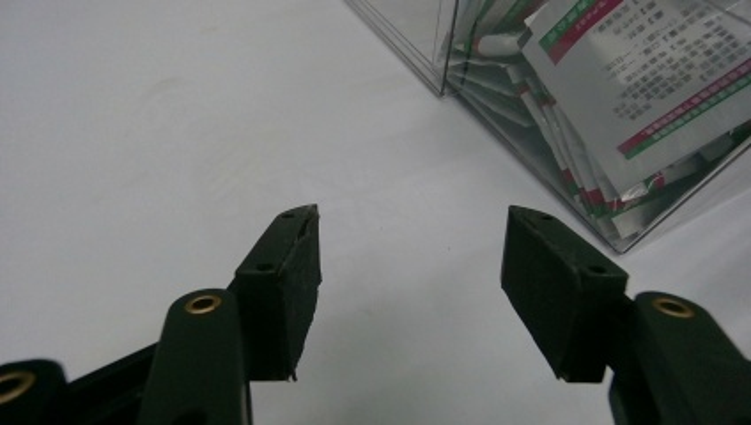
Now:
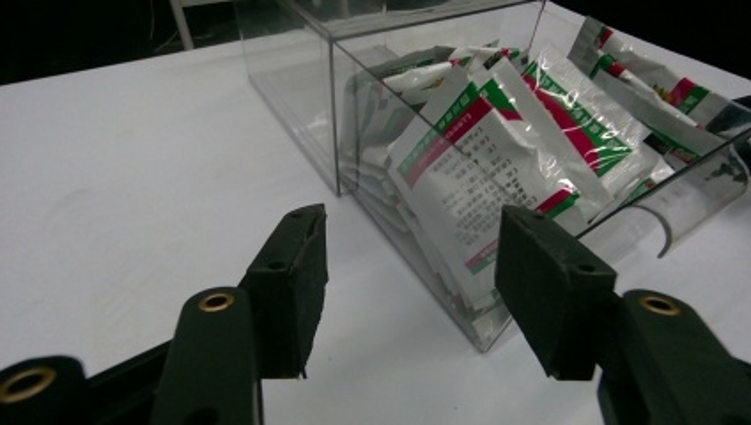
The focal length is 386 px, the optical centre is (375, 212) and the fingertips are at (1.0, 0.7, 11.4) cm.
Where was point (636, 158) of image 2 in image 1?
out of view
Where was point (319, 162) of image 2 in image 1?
[416, 63]
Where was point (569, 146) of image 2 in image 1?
out of view
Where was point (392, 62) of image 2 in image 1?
out of view
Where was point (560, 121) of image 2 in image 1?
out of view
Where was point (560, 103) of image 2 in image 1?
out of view
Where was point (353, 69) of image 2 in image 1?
out of view
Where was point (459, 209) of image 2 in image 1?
[629, 75]
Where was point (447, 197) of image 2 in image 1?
[613, 62]
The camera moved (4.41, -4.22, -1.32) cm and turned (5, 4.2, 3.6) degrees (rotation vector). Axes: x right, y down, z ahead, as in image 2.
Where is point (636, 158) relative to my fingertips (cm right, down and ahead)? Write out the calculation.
In image 1: out of view, so can't triangulate
Depth ~ 16.2 cm
Right of the camera = (x - centre x) * depth / focal length = (636 - 375) * 16.2 / 386 = 11.0 cm
Down from the camera = (y - centre y) * depth / focal length = (158 - 212) * 16.2 / 386 = -2.3 cm
From the fingertips = (right, down, depth) - fingertips = (11.0, -2.3, 16.2) - (1.0, 0.7, 11.4) = (10.0, -3.0, 4.8) cm
Between the fingers? no
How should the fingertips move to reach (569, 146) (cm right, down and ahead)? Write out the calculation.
In image 1: out of view, so can't triangulate
Depth ~ 15.8 cm
Right of the camera = (x - centre x) * depth / focal length = (569 - 375) * 15.8 / 386 = 7.9 cm
Down from the camera = (y - centre y) * depth / focal length = (146 - 212) * 15.8 / 386 = -2.7 cm
From the fingertips = (right, down, depth) - fingertips = (7.9, -2.7, 15.8) - (1.0, 0.7, 11.4) = (6.9, -3.4, 4.4) cm
Between the fingers? no
